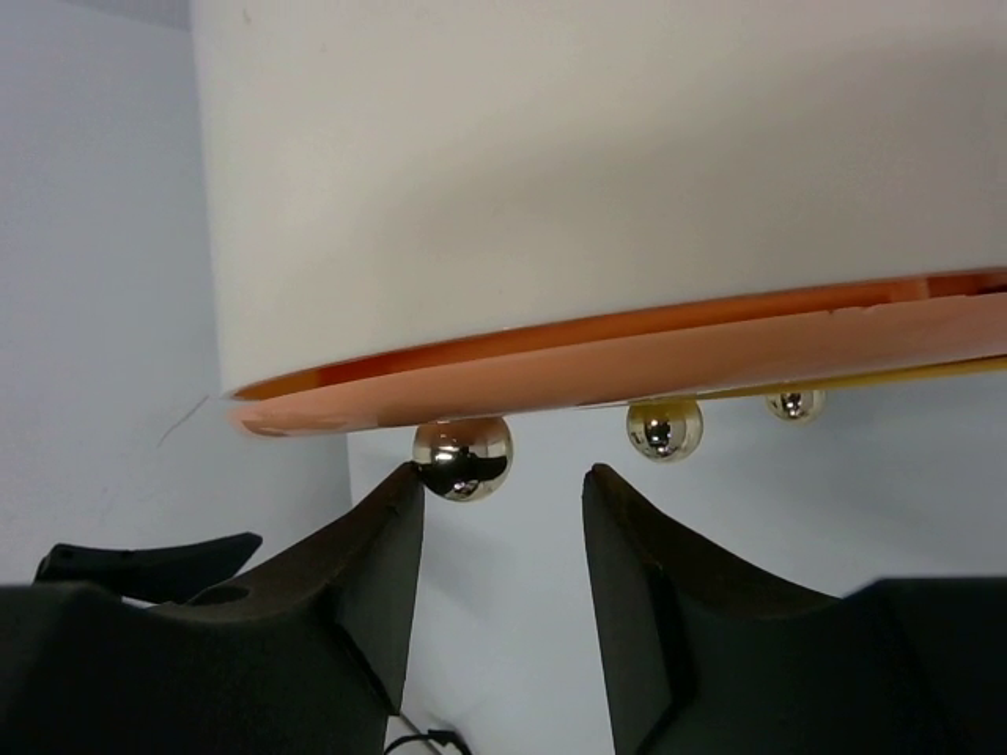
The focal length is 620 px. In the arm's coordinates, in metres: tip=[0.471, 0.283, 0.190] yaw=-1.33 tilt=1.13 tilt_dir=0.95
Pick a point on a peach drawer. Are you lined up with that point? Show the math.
Peach drawer: pixel (630, 370)
Where the gripper would land if lowered straight down: (503, 474)
Gap right in the picture ~ 0.064 m
Gap up in the picture ~ 0.031 m
Picture right, in the arm's axes = (cos(yaw), sin(yaw)) = (cos(-1.33), sin(-1.33)) = (0.238, -0.971)
Picture up, in the arm's axes = (-sin(yaw), cos(yaw)) = (0.971, 0.238)
Move = gap right * picture right + gap up * picture up = 0.064 * (0.238, -0.971) + 0.031 * (0.971, 0.238) = (0.045, -0.055) m
New position = tip + move = (0.471, 0.283) + (0.045, -0.055) = (0.516, 0.228) m
Length of the move = sqrt(0.045**2 + (-0.055)**2) = 0.071 m
Lined up (within 0.02 m)? 0.071 >= 0.02, so no
